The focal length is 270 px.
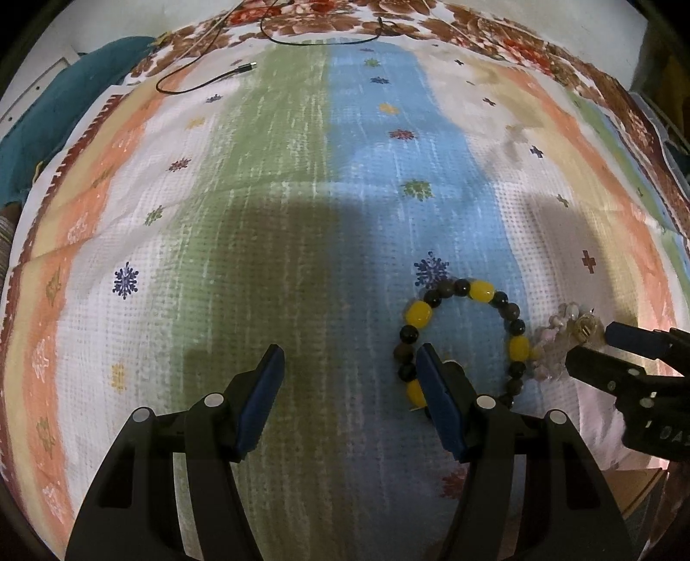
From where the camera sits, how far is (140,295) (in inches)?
4.70

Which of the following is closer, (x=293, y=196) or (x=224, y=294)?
(x=224, y=294)

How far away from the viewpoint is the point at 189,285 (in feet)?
0.410

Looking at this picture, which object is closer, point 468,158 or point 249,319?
point 249,319

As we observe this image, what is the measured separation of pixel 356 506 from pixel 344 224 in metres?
0.146

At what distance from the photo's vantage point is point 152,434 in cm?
5.5

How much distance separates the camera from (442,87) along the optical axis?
0.230 m

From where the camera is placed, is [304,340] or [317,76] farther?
[317,76]

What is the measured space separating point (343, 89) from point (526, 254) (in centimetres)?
22.6

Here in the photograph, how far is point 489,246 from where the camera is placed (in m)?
0.145

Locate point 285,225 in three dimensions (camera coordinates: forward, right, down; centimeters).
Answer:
(14.4, -3.6, -3.3)

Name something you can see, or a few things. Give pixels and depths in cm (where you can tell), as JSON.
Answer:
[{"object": "yellow-and-black bracelet", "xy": [464, 335]}, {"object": "striped bedspread", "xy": [268, 242], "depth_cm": 13.9}]

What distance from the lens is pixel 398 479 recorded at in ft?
0.315

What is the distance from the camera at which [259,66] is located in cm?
24.3

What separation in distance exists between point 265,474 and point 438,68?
0.441 m

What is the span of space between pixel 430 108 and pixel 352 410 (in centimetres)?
25.8

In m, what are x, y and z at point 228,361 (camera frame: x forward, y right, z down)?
(0.113, -0.057, 0.036)

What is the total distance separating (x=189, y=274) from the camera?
0.127 meters
